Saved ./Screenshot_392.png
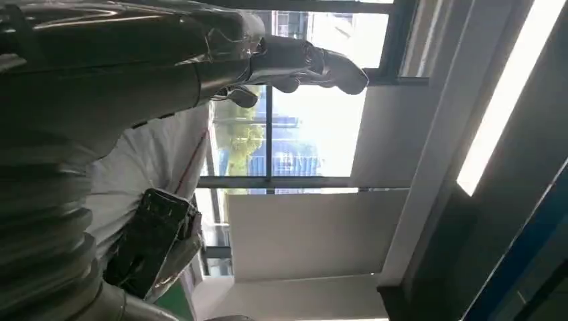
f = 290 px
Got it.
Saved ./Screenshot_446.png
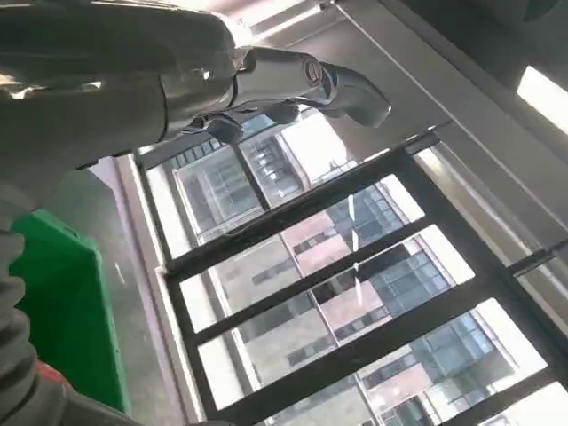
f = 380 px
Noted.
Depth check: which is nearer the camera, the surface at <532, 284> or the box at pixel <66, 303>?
box at pixel <66, 303>
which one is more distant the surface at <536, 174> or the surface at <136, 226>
surface at <136, 226>
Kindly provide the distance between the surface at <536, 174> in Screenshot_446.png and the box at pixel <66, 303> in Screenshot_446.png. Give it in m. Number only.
2.75
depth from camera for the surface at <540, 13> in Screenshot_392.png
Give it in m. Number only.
1.46
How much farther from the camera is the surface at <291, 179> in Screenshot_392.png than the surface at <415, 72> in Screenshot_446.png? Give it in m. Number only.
0.98
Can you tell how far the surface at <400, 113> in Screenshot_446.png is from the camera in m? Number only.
3.06
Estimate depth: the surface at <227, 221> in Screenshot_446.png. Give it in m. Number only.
3.26
